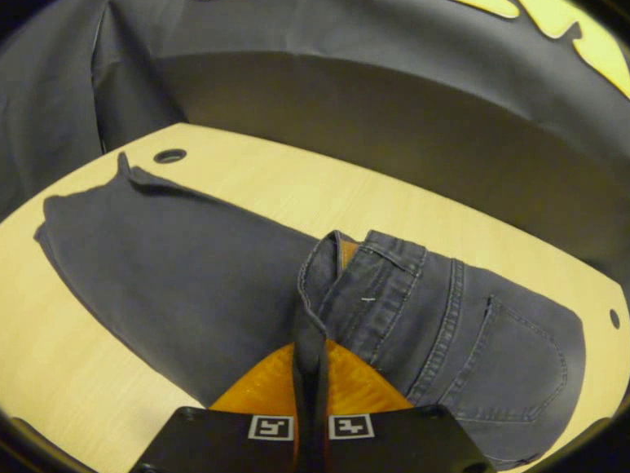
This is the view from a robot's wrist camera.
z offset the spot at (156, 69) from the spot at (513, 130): 0.11 meters
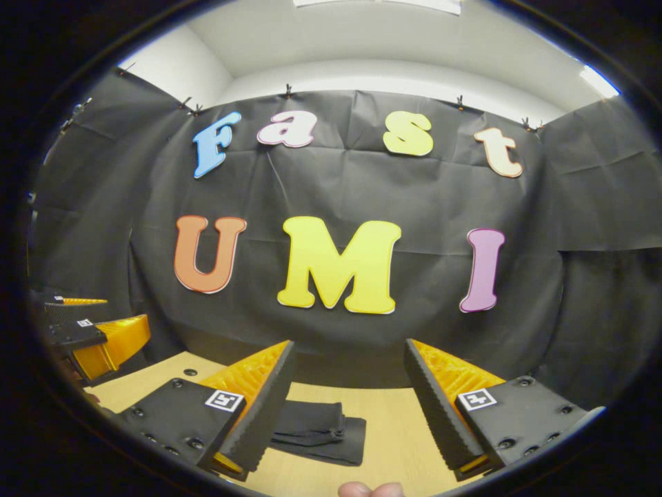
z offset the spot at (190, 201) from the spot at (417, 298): 0.16 meters
